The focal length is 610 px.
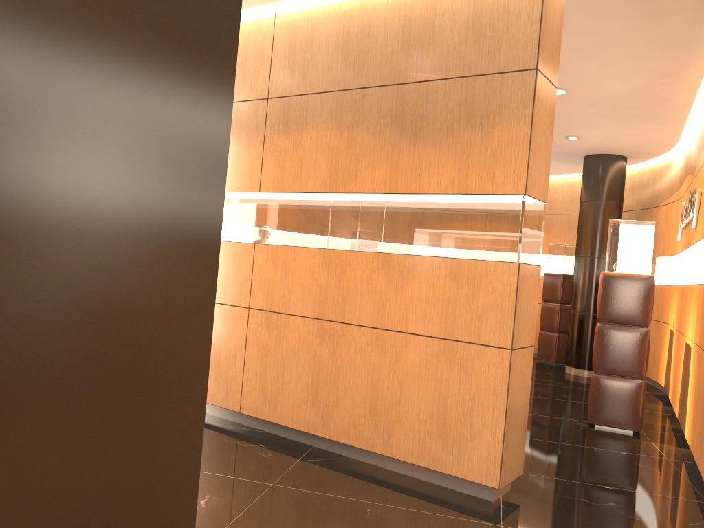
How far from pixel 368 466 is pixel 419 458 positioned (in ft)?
1.32

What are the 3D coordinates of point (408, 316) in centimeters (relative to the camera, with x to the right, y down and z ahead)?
(37, 35, 400)

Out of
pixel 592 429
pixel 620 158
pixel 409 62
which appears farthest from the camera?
pixel 620 158

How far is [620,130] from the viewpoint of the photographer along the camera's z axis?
759cm

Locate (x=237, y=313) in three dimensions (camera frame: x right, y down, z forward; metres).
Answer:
(-0.92, 0.39, 4.89)

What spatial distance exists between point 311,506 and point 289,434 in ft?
4.11

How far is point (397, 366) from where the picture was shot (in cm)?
403

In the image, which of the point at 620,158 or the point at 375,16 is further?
the point at 620,158

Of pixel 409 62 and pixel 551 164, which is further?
pixel 551 164

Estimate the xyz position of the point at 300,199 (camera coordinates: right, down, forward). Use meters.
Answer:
(-0.39, -0.49, 4.59)

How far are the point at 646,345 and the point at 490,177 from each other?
298 cm

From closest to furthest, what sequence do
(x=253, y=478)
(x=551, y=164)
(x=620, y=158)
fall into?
(x=253, y=478) → (x=620, y=158) → (x=551, y=164)

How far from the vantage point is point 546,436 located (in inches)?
210

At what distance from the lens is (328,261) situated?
4.39m

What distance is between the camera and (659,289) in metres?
8.66

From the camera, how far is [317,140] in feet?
14.8

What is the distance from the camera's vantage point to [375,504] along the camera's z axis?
3477 mm

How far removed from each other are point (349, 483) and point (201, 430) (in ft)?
10.4

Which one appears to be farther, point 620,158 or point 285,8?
point 620,158

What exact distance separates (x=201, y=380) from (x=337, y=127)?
3.80 meters

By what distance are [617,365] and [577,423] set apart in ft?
2.30

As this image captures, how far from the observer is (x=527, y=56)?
143 inches

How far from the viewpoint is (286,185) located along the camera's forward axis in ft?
15.3
